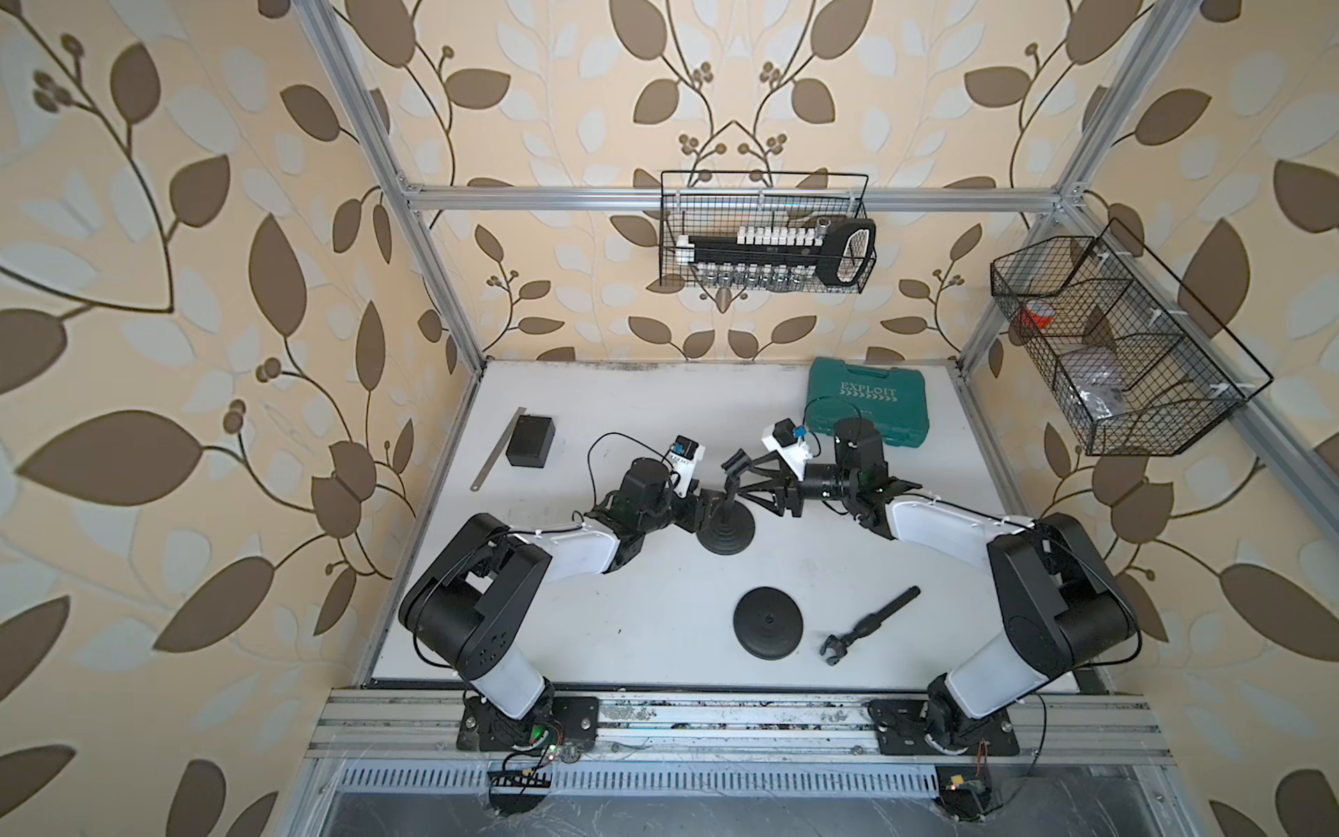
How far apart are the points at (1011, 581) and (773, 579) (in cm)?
46.9
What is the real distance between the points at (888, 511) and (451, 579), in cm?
51.3
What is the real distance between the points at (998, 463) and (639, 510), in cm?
81.8
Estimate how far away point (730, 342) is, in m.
1.22
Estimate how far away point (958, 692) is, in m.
0.64
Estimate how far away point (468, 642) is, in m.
0.45
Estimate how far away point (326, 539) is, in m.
0.77
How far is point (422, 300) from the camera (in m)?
1.07
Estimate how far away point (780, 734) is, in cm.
75.6
